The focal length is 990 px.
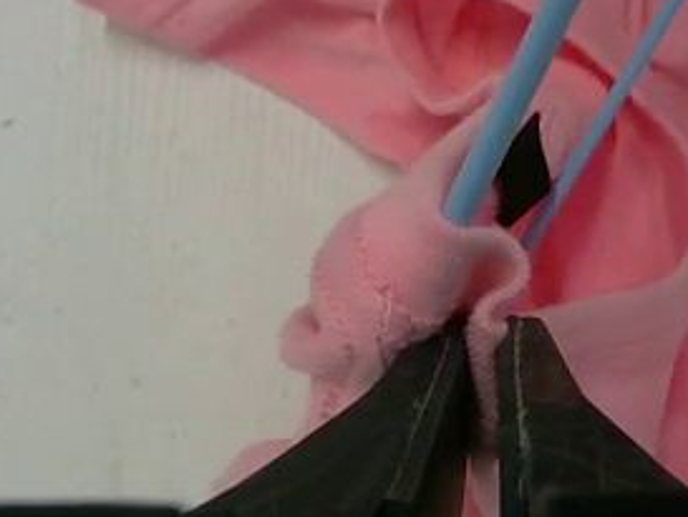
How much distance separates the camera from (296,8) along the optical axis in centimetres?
30.5

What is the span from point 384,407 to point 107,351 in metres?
0.253

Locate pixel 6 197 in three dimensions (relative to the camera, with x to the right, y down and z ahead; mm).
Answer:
(-112, -21, 357)

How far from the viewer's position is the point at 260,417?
1.083 ft

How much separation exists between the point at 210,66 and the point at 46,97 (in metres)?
0.059

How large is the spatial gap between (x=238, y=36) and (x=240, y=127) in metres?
0.030

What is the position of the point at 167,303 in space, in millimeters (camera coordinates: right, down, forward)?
(-57, 15, 340)

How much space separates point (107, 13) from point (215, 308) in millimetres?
100

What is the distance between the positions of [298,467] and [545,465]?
0.074 ft

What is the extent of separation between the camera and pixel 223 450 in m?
0.333

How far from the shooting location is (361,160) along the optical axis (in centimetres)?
32.2

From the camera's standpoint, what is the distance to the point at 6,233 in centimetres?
35.7

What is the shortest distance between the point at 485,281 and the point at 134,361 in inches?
9.00

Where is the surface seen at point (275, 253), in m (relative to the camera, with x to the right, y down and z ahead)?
(-0.021, -0.002, 0.330)

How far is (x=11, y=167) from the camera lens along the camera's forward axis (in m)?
0.357

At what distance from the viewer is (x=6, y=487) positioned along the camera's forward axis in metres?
0.354

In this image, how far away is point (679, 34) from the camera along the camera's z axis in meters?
0.248

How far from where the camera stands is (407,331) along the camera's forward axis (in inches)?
5.05
